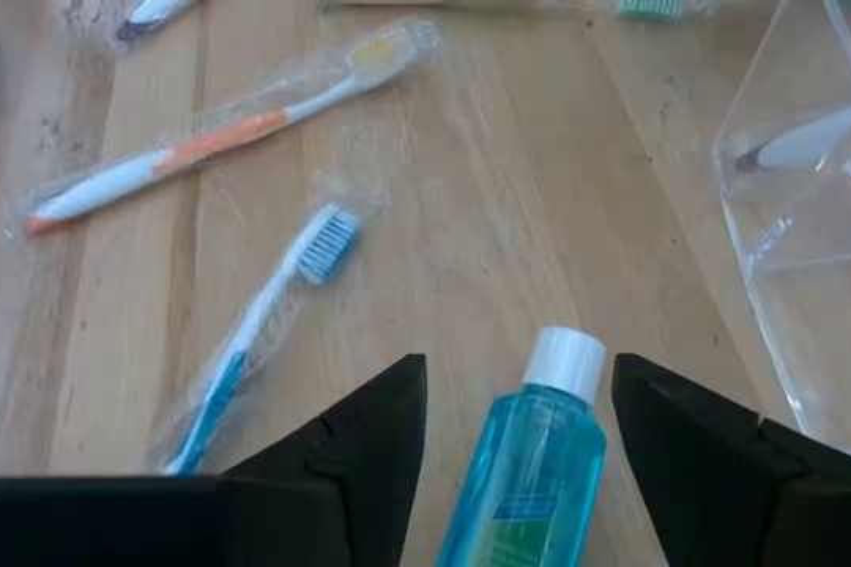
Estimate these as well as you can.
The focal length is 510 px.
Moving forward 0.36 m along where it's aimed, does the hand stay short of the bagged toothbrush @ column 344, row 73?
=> No
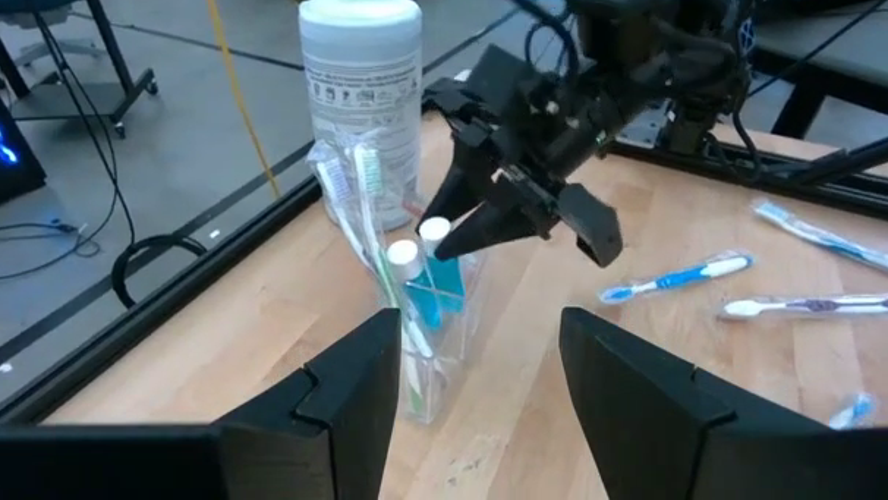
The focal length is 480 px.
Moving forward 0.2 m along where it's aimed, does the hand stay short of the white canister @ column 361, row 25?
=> Yes
